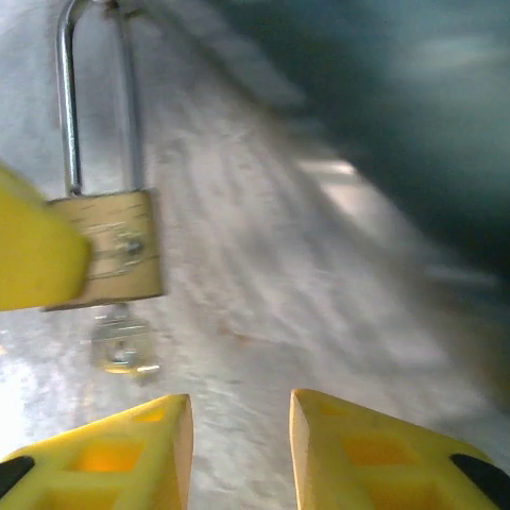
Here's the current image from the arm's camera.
1. Compared with the jaws, is the padlock at (116, 222) on the left or the right?
a: right
b: left
b
2. gripper pushed 0.8 cm where it points... still short of the padlock at (116, 222)?
a: Yes
b: No
a
